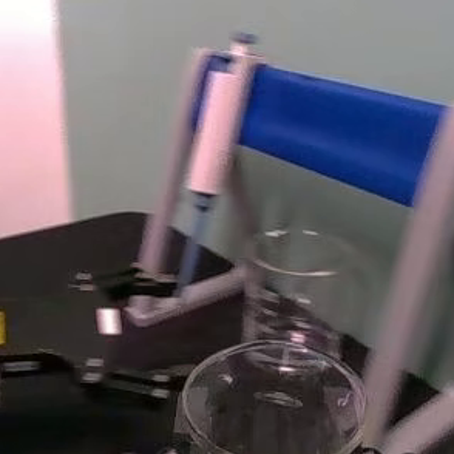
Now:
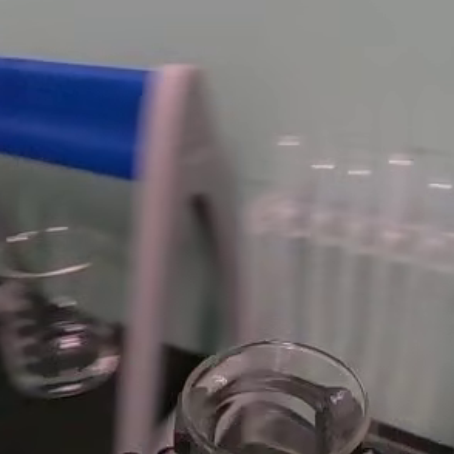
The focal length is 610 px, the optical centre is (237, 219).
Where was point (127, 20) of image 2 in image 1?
[414, 49]
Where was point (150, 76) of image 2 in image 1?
[446, 111]
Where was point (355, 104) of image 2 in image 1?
out of view
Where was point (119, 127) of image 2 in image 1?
[402, 153]
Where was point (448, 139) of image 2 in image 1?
out of view
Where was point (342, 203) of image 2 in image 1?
out of view
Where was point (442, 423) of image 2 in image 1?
out of view
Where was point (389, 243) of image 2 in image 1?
out of view
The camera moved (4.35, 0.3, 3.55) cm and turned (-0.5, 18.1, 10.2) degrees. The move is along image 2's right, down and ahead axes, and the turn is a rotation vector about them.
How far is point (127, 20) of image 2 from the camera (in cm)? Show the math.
In image 1: (414, 49)
Lens distortion: small
Without the rotation = (414, 49) rotated by (0.5, -18.1, -10.2) degrees = (186, 38)
Disparity in x = 186 - 127 = 59 px
Pixels from centre = 186 - 237 = -51 px
Depth = (focal length * move right - pixels from centre * move ahead) / disparity = (610 * 4.35 - (-51) * 3.55) / 59 = (2653.5 - (-181.05)) / 59 = 2834.55 / 59 = 48.0 cm
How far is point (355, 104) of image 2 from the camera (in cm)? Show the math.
In image 1: out of view, so can't triangulate
Estimated depth: about 39.9 cm
